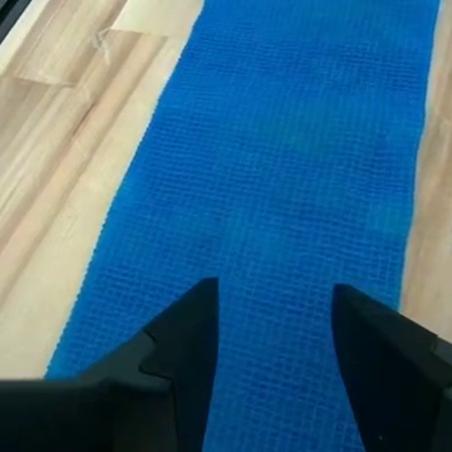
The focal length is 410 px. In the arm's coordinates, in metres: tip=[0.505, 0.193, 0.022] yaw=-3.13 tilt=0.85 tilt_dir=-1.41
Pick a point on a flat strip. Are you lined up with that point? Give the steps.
Flat strip: pixel (275, 226)
Spot straight below the gripper: (283, 313)
Gap right in the picture ≈ -0.002 m
Gap up in the picture ≈ 0.028 m
Picture right, in the arm's axes = (cos(yaw), sin(yaw)) = (cos(-3.13), sin(-3.13)) = (-1.000, -0.012)
Picture up, in the arm's axes = (-sin(yaw), cos(yaw)) = (0.012, -1.000)
Move = gap right * picture right + gap up * picture up = -0.002 * (-1.000, -0.012) + 0.028 * (0.012, -1.000) = (0.002, -0.028) m
Target = tip + move = (0.505, 0.193) + (0.002, -0.028) = (0.507, 0.165) m
Distance to move = sqrt(0.002^2 + (-0.028)^2) = 0.028 m
Lined up (within 0.02 m)? 0.028 >= 0.02, so no
